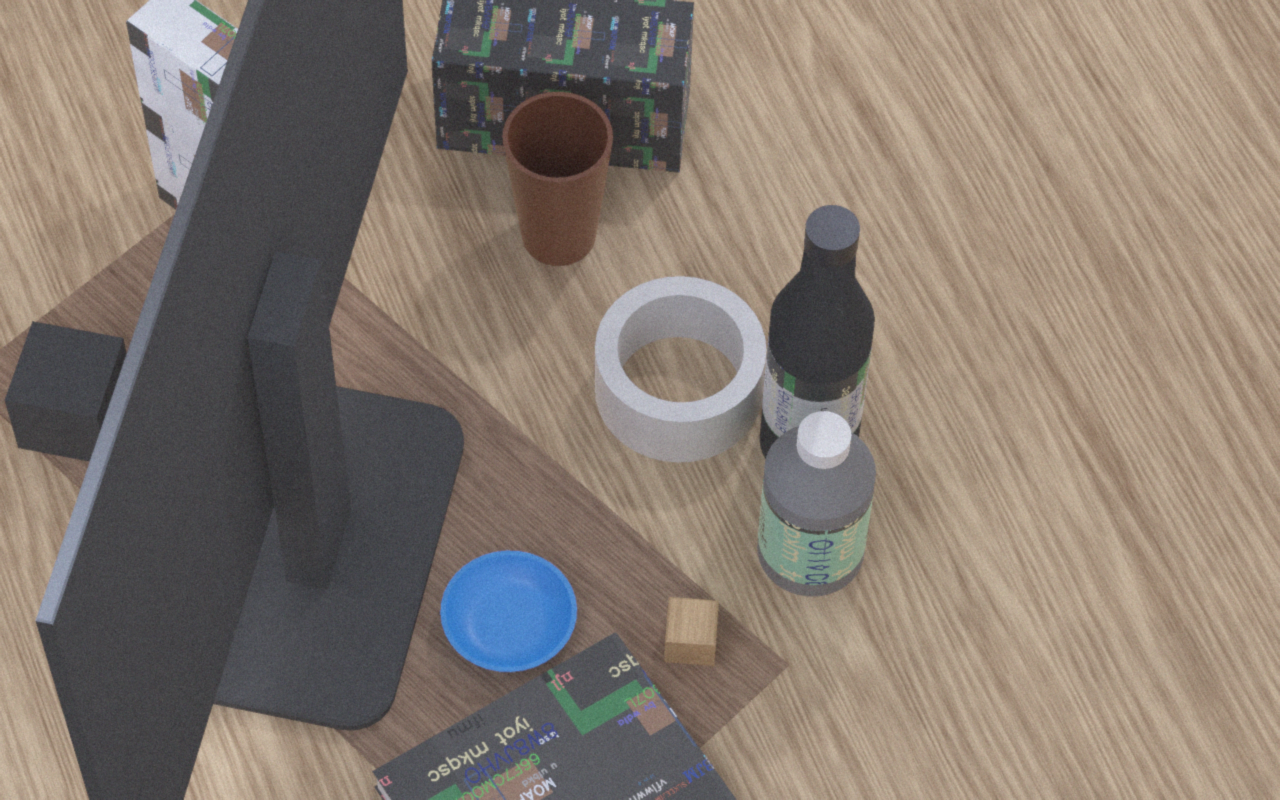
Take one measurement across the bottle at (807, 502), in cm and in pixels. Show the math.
Real size ≈ 6.3 cm
Opposite edges: (761, 497), (870, 510)
Apparent size = √((870 - 761)² + (510 - 497)²) = 110 px
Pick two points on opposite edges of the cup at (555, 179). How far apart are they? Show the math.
Real size ≈ 5.7 cm
Opposite edges: (510, 179), (605, 179)
Apparent size = 605 - 510 = 95 px
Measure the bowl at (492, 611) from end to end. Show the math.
Real size ≈ 7.9 cm
Opposite edges: (441, 611), (576, 611)
Apparent size = 576 - 441 = 135 px
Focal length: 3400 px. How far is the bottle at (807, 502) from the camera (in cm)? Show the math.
Distance from the camera = focal length · real size / apparent size = 3400 · 6.3 / 110 = 194.7 cm
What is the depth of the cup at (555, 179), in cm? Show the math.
Distance from the camera = focal length · real size / apparent size = 3400 · 5.7 / 95 = 204.0 cm
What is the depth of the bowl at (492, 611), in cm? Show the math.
Distance from the camera = focal length · real size / apparent size = 3400 · 7.9 / 135 = 199.0 cm
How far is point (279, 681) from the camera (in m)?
1.97
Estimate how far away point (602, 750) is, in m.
1.93
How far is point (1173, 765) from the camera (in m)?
1.96
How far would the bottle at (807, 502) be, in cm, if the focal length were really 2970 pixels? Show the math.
Distance from the camera = focal length · real size / apparent size = 2970 · 6.3 / 110 = 170.1 cm
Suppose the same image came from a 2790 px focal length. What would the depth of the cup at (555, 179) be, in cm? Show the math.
Distance from the camera = focal length · real size / apparent size = 2790 · 5.7 / 95 = 167.4 cm
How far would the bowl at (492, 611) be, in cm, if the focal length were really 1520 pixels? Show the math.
Distance from the camera = focal length · real size / apparent size = 1520 · 7.9 / 135 = 88.9 cm
